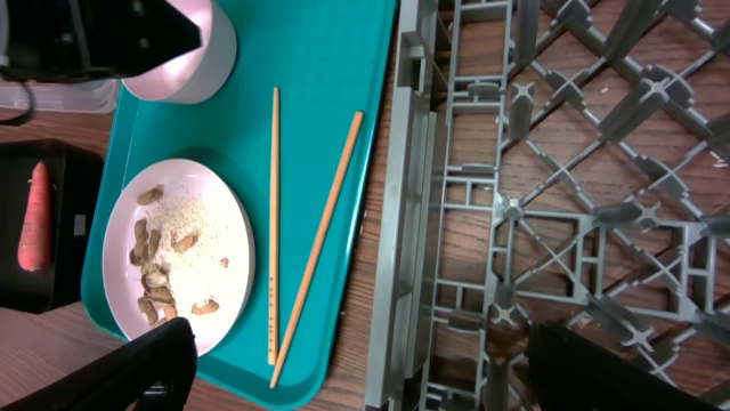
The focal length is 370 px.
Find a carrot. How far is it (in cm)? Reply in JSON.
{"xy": [34, 217], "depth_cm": 42.9}
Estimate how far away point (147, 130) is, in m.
0.396
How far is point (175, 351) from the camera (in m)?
0.085
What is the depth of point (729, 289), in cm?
20.7
